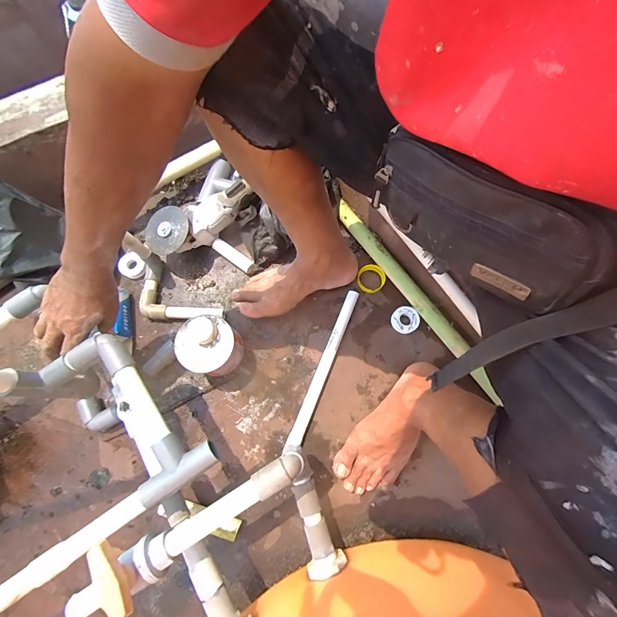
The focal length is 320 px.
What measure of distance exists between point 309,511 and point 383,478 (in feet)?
0.49

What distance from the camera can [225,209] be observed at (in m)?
0.63

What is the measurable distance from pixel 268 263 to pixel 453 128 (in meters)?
0.51

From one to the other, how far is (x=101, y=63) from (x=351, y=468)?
1.978ft

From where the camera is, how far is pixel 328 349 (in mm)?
616

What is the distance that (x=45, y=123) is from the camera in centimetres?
56.8

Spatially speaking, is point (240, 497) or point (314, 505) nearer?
point (240, 497)

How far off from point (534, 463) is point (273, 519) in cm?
46.6

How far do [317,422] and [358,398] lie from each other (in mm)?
89

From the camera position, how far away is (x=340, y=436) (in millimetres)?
592

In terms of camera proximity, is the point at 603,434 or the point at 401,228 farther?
the point at 401,228

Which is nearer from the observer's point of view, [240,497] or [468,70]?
[468,70]

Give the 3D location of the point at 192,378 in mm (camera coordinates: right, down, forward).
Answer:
(-223, 133, 617)

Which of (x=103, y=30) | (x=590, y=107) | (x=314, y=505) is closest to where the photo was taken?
(x=590, y=107)

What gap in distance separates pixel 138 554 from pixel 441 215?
0.48m

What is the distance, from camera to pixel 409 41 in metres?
0.18

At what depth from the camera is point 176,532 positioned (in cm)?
38.6

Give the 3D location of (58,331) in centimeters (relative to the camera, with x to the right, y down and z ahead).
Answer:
(-35.3, 3.3, 45.4)

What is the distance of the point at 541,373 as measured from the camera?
245 mm

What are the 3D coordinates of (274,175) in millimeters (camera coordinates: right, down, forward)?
(-44, -174, 421)

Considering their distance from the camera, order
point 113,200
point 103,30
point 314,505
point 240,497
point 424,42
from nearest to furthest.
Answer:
point 424,42, point 103,30, point 113,200, point 240,497, point 314,505

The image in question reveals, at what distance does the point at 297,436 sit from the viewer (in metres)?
0.57

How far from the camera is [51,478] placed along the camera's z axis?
56.9 cm
